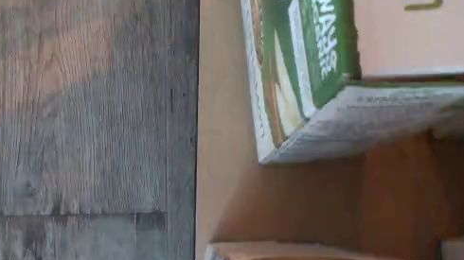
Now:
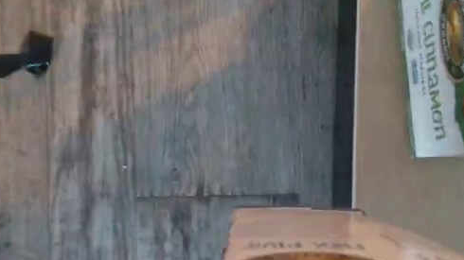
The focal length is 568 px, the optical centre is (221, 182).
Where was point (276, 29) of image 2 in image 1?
[143, 38]
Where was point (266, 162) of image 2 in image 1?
[130, 178]
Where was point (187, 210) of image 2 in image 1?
[40, 230]
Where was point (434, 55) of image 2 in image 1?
[252, 44]
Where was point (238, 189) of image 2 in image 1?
[98, 207]
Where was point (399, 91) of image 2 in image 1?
[243, 93]
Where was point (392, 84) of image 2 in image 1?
[236, 86]
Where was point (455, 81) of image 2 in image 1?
[260, 67]
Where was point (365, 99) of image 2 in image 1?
[208, 102]
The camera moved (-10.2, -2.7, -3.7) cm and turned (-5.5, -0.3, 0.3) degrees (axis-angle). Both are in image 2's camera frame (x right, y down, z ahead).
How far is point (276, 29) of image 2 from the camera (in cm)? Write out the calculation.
Same point in image 1: (143, 38)
Lens distortion: small
Without the rotation = (143, 38) rotated by (5.5, 0.3, -0.3) degrees = (143, -21)
Disparity in x = 143 − 276 = -133 px
Pixels from centre = 143 − 221 = -78 px
Depth = (focal length × move right − pixels from centre × move ahead) ÷ disparity = (568 × (-10.2) − (-78) × (-3.7)) ÷ (-133) = (-5793.6 − 288.6) ÷ (-133) = -6082.2 ÷ (-133) = 45.7 cm
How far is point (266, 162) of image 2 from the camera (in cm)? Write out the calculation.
Same point in image 1: (130, 178)
Lens distortion: small
Without the rotation = (130, 178) rotated by (5.5, 0.3, -0.3) degrees = (132, 124)
Disparity in x = 132 − 266 = -134 px
Pixels from centre = 132 − 221 = -89 px
Depth = (focal length × move right − pixels from centre × move ahead) ÷ disparity = (568 × (-10.2) − (-89) × (-3.7)) ÷ (-134) = (-5793.6 − 329.3) ÷ (-134) = -6122.9 ÷ (-134) = 45.7 cm
